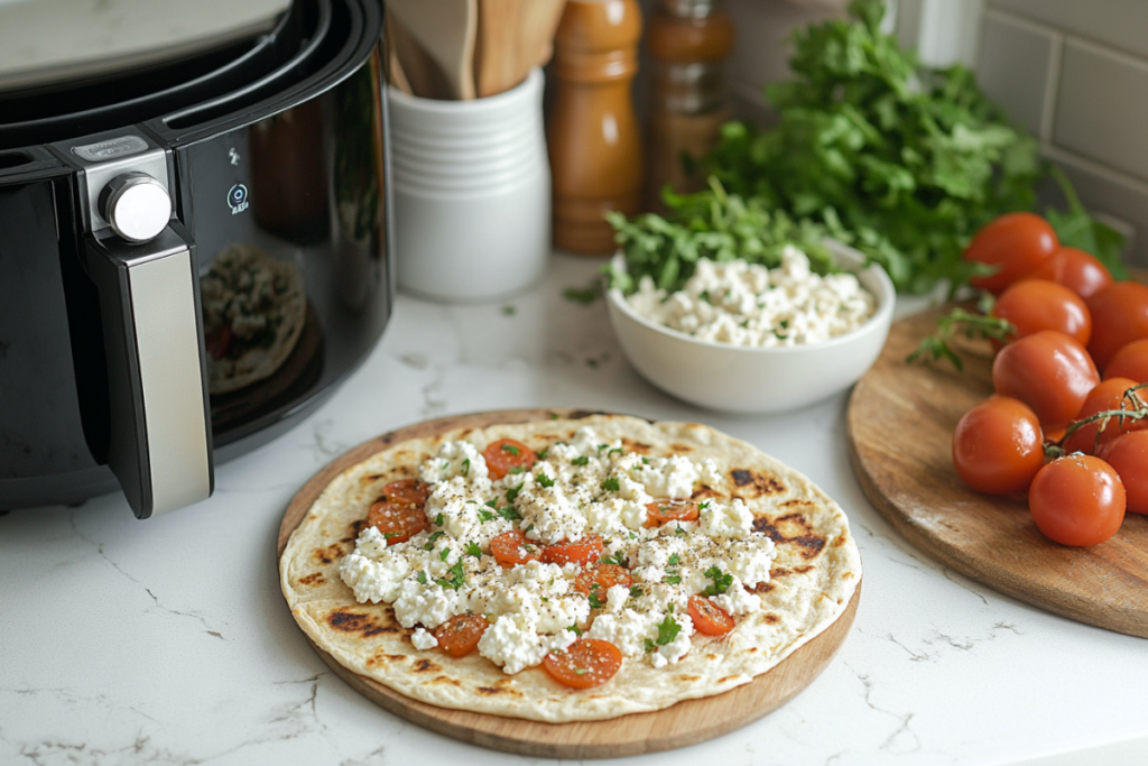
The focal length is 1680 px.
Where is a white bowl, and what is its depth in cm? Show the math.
Pixel: (756, 365)
Edge pixels: (633, 365), (883, 341)
Size in pixels = √((883 − 633)² + (365 − 341)²) = 251 px
Real size ≈ 13.6 cm
Depth = focal length × real size ÷ size in pixels = 1680 × 13.6 ÷ 251 = 91.0 cm
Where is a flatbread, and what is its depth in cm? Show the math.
Pixel: (633, 686)
Edge pixels: (289, 600), (859, 563)
Size in pixels = √((859 − 289)² + (600 − 563)²) = 571 px
Real size ≈ 26.6 cm
Depth = focal length × real size ÷ size in pixels = 1680 × 26.6 ÷ 571 = 78.3 cm
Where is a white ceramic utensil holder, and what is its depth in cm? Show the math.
Pixel: (470, 193)
Edge pixels: (468, 301), (477, 99)
Size in pixels = √((477 − 468)² + (301 − 99)²) = 202 px
Real size ≈ 12.3 cm
Depth = focal length × real size ÷ size in pixels = 1680 × 12.3 ÷ 202 = 102.3 cm
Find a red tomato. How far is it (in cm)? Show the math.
Pixel: (1046, 376)
Edge pixels: (997, 354), (1088, 393)
Size in pixels = √((1088 − 997)² + (393 − 354)²) = 99 px
Real size ≈ 5.2 cm
Depth = focal length × real size ÷ size in pixels = 1680 × 5.2 ÷ 99 = 88.2 cm
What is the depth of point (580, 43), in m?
1.061
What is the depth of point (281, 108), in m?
0.772
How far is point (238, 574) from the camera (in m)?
0.821
